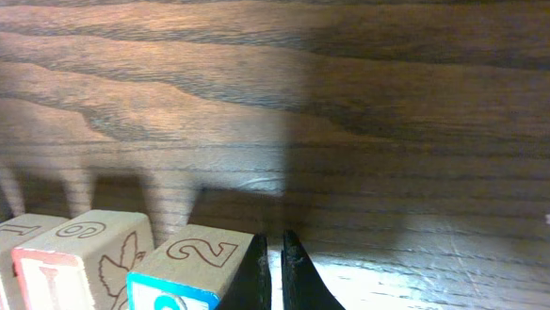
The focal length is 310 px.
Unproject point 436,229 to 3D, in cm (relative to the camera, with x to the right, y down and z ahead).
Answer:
(4.5, 2.1, 8.6)

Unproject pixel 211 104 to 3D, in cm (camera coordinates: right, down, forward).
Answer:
(-2.0, -1.6, 9.7)

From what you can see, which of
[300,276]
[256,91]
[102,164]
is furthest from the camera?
[102,164]

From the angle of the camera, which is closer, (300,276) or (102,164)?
(300,276)

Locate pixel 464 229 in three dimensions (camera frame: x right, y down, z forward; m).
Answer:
(0.051, 0.020, 0.084)

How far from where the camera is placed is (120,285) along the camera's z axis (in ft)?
0.331

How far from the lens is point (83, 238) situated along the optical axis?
0.098 m

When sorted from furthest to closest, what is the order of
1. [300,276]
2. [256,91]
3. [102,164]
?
[102,164] → [256,91] → [300,276]

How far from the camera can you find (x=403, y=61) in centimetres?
7.9

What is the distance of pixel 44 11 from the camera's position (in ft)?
0.353

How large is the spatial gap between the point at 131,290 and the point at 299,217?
0.053 metres

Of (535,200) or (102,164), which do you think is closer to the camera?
(535,200)

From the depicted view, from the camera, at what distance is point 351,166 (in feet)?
0.291

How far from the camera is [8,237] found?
0.371ft

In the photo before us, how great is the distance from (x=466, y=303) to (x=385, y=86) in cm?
6.6

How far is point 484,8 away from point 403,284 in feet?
0.251

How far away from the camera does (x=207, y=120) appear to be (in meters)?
0.099

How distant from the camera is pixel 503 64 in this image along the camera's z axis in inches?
2.86

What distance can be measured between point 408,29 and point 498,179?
0.044m

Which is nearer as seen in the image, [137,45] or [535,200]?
[535,200]

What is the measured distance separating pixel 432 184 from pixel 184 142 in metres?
0.077

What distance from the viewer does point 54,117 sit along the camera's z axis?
0.118m

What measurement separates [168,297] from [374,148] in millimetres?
69
